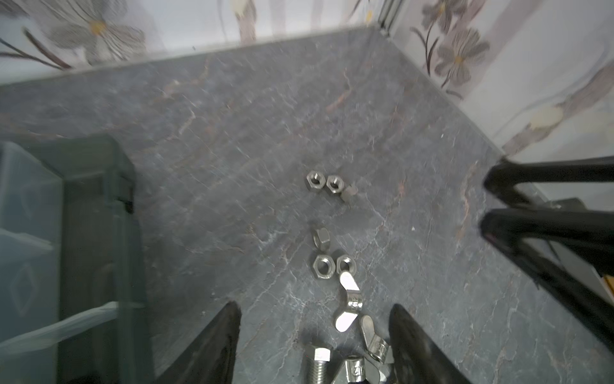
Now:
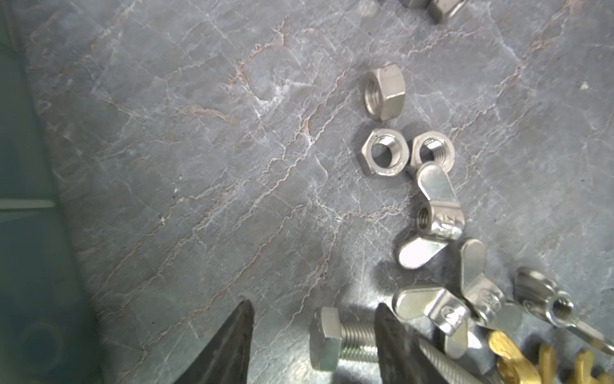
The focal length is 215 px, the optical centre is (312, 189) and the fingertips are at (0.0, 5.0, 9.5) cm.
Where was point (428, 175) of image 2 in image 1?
[344, 276]
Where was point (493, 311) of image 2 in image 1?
[384, 354]
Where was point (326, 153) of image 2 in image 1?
[295, 268]
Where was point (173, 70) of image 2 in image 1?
[217, 227]
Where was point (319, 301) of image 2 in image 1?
[293, 358]
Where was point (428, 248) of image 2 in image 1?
[349, 317]
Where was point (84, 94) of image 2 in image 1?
[167, 241]
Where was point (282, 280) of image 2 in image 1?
[271, 346]
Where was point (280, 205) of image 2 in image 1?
[271, 298]
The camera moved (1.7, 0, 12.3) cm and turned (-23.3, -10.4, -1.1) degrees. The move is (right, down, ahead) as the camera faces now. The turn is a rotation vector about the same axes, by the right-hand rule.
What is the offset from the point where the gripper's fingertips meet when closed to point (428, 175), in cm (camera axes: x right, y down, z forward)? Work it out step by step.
Same point in image 1: (344, 276)
Lens distortion: small
With the camera's turn undone = (344, 276) rotated by (23.3, 10.4, 1.1) degrees = (381, 187)
Shift in x = 381 - 428 = -47 px
Pixels from centre = 381 - 312 = 69 px
Depth = (focal length * move right - pixels from centre * move ahead) / shift = (215 * 1.7 - 69 * 12.3) / (-47) = (365.5 - 848.7) / (-47) = -483.2 / (-47) = 10.3 cm
Right of the camera = (x - centre x) * depth / focal length = (428 - 312) * 10.3 / 215 = 5.6 cm
Down from the camera = (y - centre y) * depth / focal length = (175 - 189) * 10.3 / 215 = -0.7 cm
From the fingertips = (right, down, depth) - fingertips = (5.6, -0.7, 10.3) - (0.0, 5.0, 9.5) = (5.6, -5.7, 0.8) cm
Would closing now pinch that exact spot? no
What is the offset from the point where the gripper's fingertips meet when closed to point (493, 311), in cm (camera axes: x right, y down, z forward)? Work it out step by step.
Same point in image 1: (384, 354)
Lens distortion: small
With the camera's turn undone = (384, 354) rotated by (23.3, 10.4, 1.1) degrees = (410, 251)
Shift in x = 410 - 493 = -83 px
Pixels from centre = 410 - 312 = 98 px
Depth = (focal length * move right - pixels from centre * move ahead) / shift = (215 * 1.7 - 98 * 12.3) / (-83) = (365.5 - 1205.4) / (-83) = -839.9 / (-83) = 10.1 cm
Right of the camera ~ 8.5 cm
Down from the camera ~ 5.4 cm
From the fingertips = (right, down, depth) - fingertips = (8.5, 5.4, 10.1) - (0.0, 5.0, 9.5) = (8.5, 0.4, 0.6) cm
Would closing now pinch that exact spot? no
